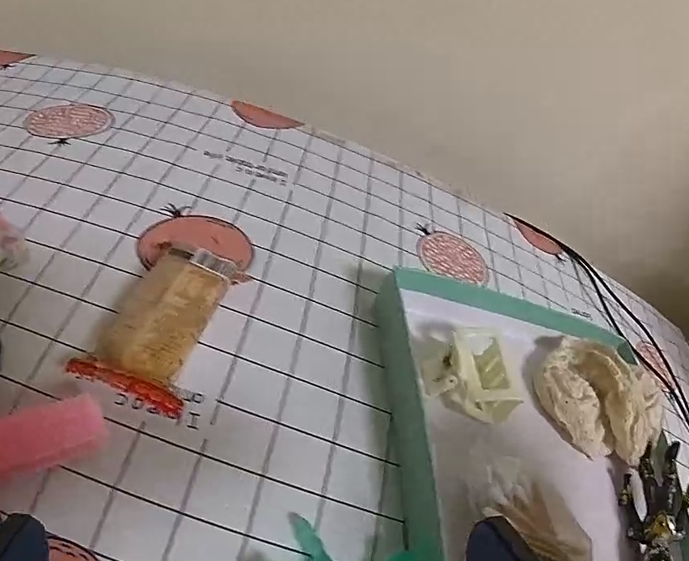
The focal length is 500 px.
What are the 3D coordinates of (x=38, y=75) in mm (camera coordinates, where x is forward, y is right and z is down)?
(385, -276, -214)

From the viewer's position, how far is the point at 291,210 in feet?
1.154

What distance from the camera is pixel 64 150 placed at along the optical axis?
31.4cm

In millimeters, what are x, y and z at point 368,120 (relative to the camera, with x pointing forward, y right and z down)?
(467, 27, -156)

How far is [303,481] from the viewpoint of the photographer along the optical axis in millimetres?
211

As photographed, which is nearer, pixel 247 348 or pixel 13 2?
pixel 247 348

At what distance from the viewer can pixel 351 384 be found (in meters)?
0.261

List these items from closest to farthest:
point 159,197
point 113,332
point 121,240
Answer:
point 113,332, point 121,240, point 159,197

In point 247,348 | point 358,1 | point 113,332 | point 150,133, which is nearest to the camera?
point 113,332

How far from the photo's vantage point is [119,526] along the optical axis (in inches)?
6.44

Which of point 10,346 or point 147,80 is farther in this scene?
point 147,80

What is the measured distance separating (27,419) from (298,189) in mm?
263

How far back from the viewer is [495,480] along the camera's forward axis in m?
0.212

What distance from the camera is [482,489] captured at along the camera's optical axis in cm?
21.2

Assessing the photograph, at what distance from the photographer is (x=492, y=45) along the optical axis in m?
0.428

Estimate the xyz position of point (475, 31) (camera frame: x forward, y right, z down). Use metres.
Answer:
(0.422, 0.132, -0.240)

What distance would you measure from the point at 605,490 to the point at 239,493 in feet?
0.810

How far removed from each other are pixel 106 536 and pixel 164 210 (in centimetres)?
20.7

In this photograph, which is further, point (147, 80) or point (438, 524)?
point (147, 80)

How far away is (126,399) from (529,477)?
0.640ft

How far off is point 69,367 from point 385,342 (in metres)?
0.170

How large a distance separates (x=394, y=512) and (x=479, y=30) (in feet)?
1.369

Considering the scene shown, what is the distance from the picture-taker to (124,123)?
364mm
